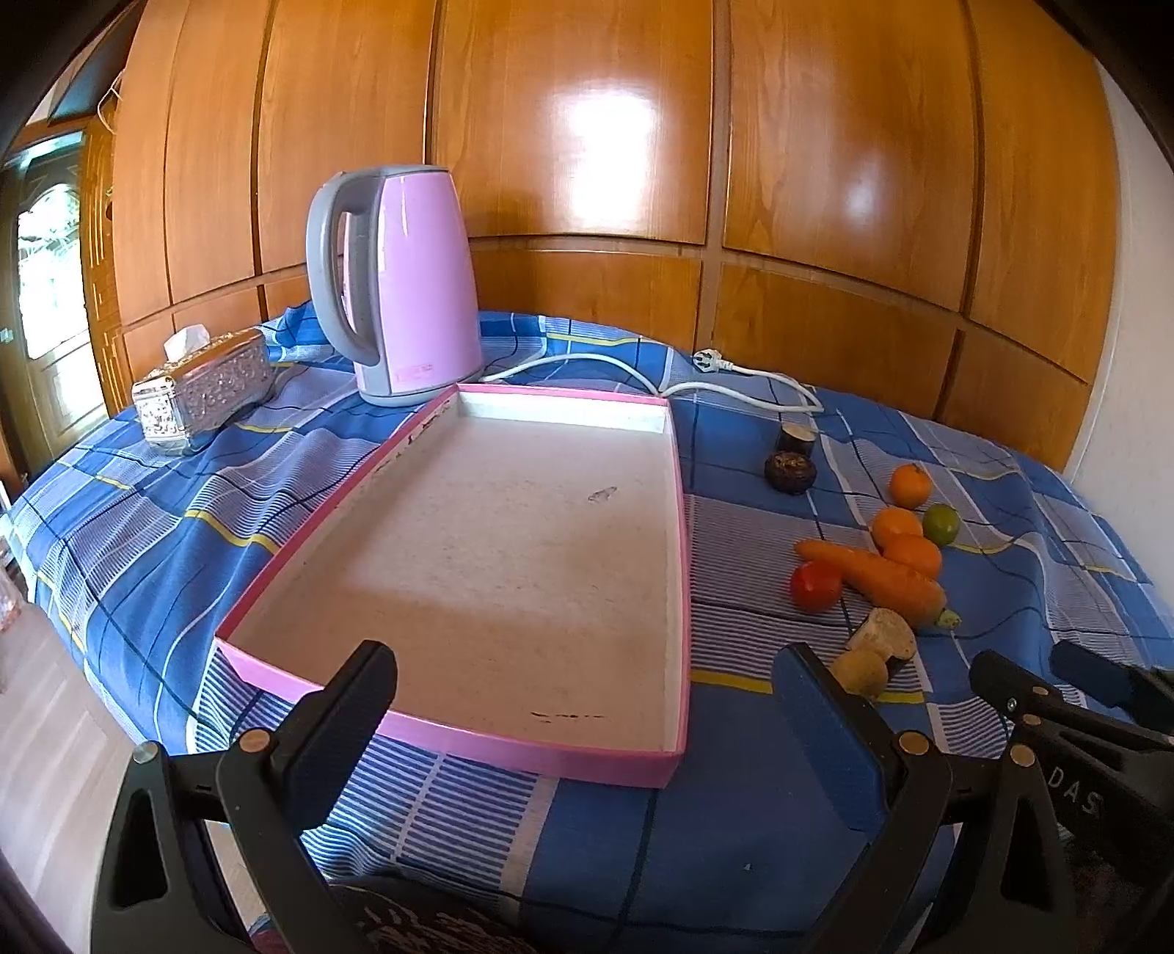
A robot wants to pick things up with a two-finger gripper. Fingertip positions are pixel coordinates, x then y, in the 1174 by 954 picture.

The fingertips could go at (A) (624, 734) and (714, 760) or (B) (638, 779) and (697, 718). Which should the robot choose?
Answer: A

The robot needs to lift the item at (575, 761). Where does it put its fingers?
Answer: [[555, 713], [641, 855]]

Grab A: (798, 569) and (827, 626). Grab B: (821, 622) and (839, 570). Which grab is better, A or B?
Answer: A

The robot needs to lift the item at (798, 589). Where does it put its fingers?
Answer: [[775, 597], [843, 593]]

